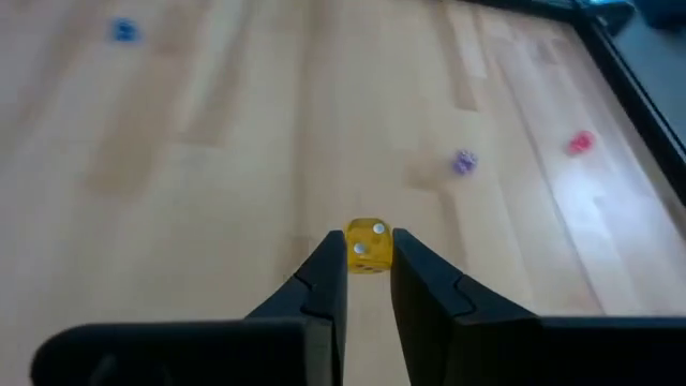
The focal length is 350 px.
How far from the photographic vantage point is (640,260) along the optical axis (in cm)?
27.1

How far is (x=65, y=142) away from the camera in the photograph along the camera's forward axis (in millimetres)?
234

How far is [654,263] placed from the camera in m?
0.273

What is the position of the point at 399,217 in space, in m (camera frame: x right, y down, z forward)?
(0.042, 0.019, 0.252)

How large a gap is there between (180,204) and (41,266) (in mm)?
78

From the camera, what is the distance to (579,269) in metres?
0.256

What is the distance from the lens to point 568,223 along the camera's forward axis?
10.95 inches

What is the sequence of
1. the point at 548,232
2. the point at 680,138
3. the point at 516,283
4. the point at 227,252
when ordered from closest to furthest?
1. the point at 227,252
2. the point at 516,283
3. the point at 548,232
4. the point at 680,138

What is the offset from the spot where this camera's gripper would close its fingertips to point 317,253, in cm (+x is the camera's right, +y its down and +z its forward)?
(-1.6, -0.3, -2.2)

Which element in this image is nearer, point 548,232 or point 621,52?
point 548,232

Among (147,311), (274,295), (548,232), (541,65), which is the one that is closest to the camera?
(274,295)

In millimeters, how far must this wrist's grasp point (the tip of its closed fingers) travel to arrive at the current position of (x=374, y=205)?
145

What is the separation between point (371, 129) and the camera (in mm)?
293

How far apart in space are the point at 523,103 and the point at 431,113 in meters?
0.112

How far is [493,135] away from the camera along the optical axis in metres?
0.318

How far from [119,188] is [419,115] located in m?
0.242

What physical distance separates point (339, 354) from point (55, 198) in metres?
0.225

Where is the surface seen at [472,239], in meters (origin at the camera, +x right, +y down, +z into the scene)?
(0.095, 0.035, 0.253)

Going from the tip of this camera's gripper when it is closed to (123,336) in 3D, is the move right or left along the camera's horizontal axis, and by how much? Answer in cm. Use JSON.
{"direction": "left", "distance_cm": 3.3}

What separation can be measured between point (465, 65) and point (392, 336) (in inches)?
11.55

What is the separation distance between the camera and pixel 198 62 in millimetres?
298

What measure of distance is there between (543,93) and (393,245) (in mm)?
363

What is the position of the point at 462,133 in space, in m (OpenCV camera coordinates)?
(0.109, -0.052, 0.312)

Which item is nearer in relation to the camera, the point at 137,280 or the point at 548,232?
the point at 137,280

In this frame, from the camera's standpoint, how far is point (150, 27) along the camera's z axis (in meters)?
0.312

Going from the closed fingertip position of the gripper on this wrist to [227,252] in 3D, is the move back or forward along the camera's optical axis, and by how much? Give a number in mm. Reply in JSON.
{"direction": "forward", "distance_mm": 105}

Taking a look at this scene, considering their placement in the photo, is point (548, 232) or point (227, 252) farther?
point (548, 232)
